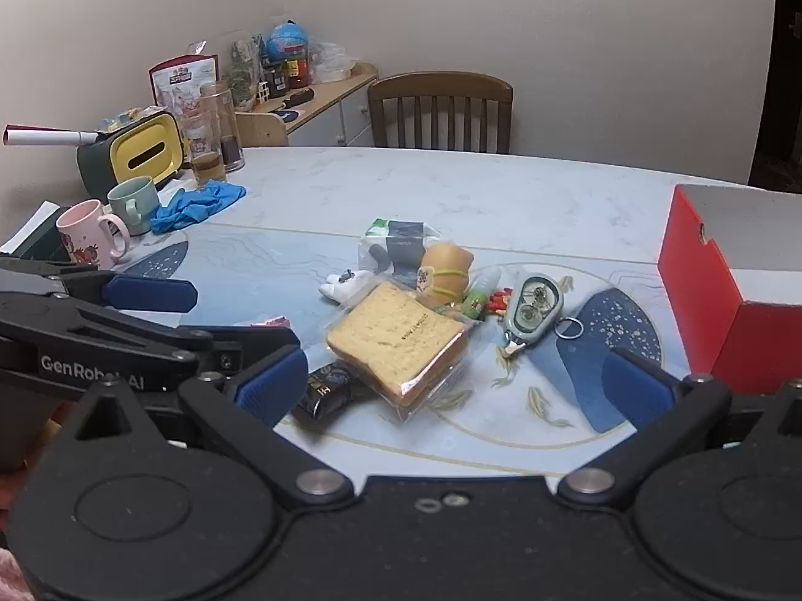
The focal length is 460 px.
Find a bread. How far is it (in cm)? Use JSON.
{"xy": [400, 345], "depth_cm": 34.6}
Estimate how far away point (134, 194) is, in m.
0.574
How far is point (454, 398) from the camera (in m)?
0.360
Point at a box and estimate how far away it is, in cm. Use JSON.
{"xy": [778, 285], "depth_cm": 45.3}
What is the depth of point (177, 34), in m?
0.895
